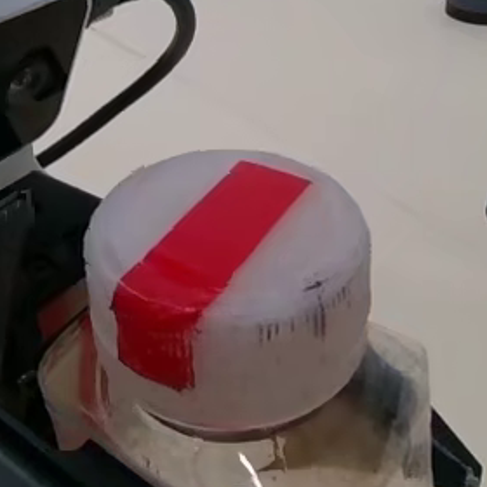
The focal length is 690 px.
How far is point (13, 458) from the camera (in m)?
0.119
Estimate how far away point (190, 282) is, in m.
0.084
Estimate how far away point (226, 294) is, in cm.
8.2
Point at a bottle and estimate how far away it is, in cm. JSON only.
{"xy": [228, 366], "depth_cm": 8.2}
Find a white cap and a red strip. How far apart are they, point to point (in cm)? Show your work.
White cap: at (228, 256), depth ≈ 8.7 cm
Red strip: at (162, 296), depth ≈ 8.3 cm
Gap across the image ≈ 0.9 cm
Depth gap = 8.7 − 8.3 = 0.4 cm
Total distance = √(gap across the image² + depth gap²) = √(0.9² + 0.4²) = 1.0 cm
